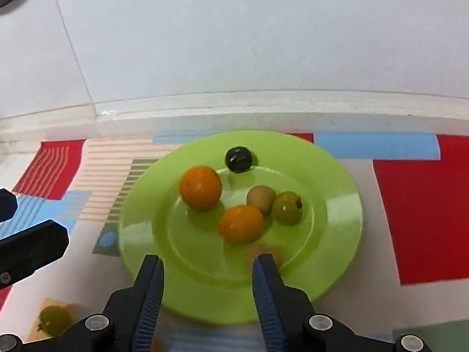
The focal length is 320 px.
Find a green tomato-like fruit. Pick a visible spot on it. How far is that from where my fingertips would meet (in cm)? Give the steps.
Where the fingertips would meet: at (210, 265), depth ≈ 12.9 cm
Green tomato-like fruit: at (286, 208), depth ≈ 25.6 cm
Ahead = object depth - fingertip depth = 25.6 - 12.9 = 12.7 cm
Right of the fingertips ≈ 6.5 cm
Down from the fingertips ≈ -1.1 cm
Distance = sqrt(ahead^2 + right^2 + down^2) = sqrt(12.7^2 + 6.5^2 + (-1.1)^2) = 14.3 cm
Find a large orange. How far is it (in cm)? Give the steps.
Position in the image: (199, 187)
Opposite edges: (193, 208), (207, 166)
Apparent span = sqrt((207 - 193)^2 + (208 - 166)^2) = 44 px
Real span ≈ 4.0 cm
Distance from the camera = focal length * real span / apparent span = 320 * 4.0 / 44 = 29.1 cm
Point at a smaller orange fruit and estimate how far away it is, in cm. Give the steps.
Position in the image: (240, 224)
Opposite edges: (218, 231), (265, 219)
Apparent span = sqrt((265 - 218)^2 + (231 - 219)^2) = 49 px
Real span ≈ 3.9 cm
Distance from the camera = focal length * real span / apparent span = 320 * 3.9 / 49 = 25.5 cm
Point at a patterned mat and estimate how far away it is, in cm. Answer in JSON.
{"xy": [454, 215], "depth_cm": 23.9}
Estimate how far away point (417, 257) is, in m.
0.222
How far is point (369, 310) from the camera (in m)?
0.201
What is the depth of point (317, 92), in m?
0.326
